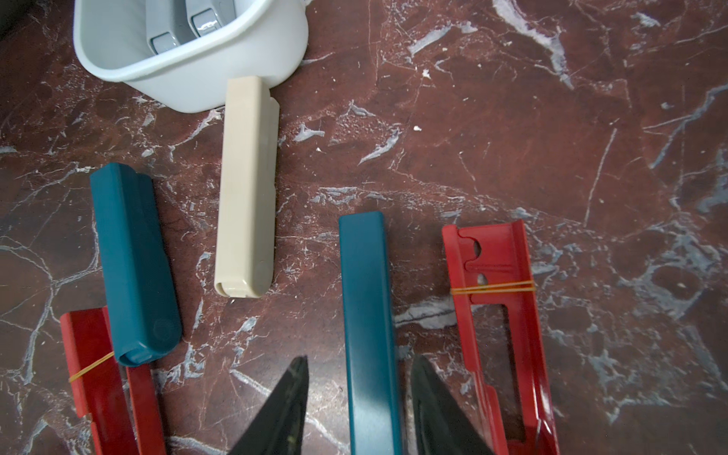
Ignoring sideways offset, the white rounded plastic storage box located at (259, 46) is ahead of the fingertips along the gripper's axis by 5.4 inches.
To face the white rounded plastic storage box head-on, the hand should translate 2.6 inches to the left and 4.4 inches up.
